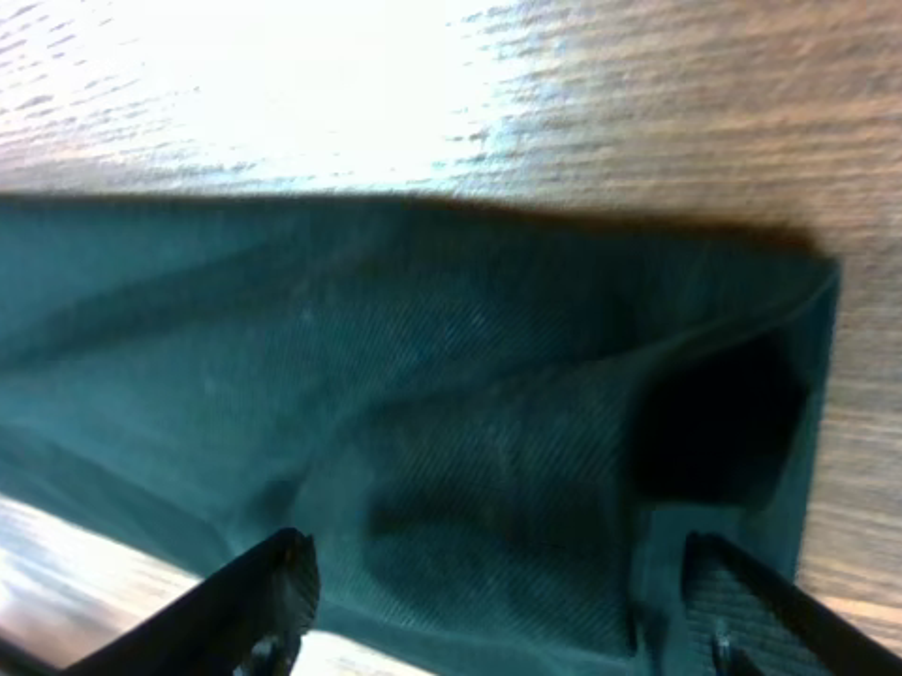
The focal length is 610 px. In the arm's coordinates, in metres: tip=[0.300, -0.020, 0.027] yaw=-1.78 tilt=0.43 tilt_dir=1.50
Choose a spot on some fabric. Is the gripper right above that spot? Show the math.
Fabric: pixel (491, 393)
Where the gripper would land: (520, 522)
Gap right in the image ~ -0.012 m
Gap up in the image ~ 0.014 m
Image right, in the arm's axes = (cos(yaw), sin(yaw)) = (cos(-1.78), sin(-1.78)) = (-0.208, -0.978)
Image up, in the arm's axes = (-sin(yaw), cos(yaw)) = (0.978, -0.208)
Move = gap right * image right + gap up * image up = -0.012 * (-0.208, -0.978) + 0.014 * (0.978, -0.208) = (0.016, 0.009) m
Goal = tip + move = (0.300, -0.020) + (0.016, 0.009) = (0.316, -0.011) m
Length of the move = sqrt(0.016**2 + 0.009**2) = 0.018 m
Lined up (within 0.02 m)? 0.018 < 0.02, so yes
